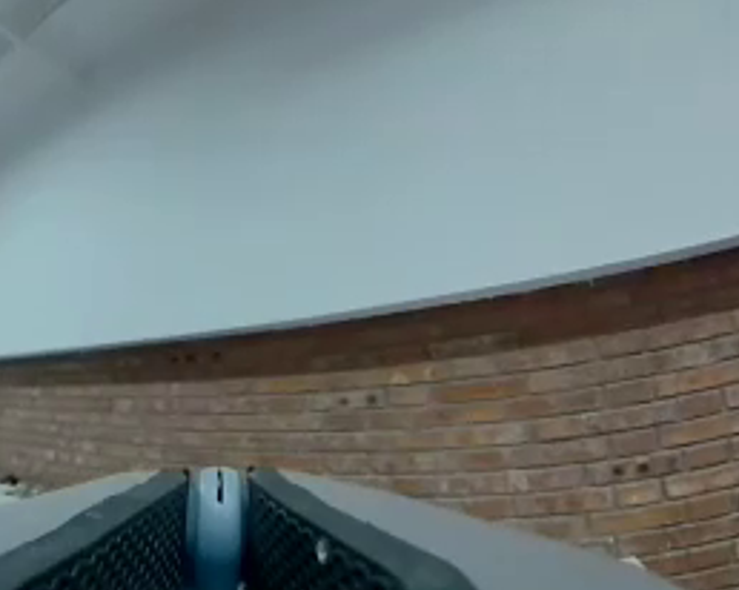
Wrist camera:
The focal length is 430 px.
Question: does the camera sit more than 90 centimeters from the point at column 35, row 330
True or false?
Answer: true

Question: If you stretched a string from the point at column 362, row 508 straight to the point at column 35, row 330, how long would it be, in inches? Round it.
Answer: 82 inches

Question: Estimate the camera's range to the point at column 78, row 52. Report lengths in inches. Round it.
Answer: 71 inches

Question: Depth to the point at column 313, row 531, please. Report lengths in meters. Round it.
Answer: 0.09 meters

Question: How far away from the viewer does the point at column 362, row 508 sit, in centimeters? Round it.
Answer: 10 centimeters

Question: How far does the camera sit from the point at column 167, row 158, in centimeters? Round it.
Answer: 153 centimeters

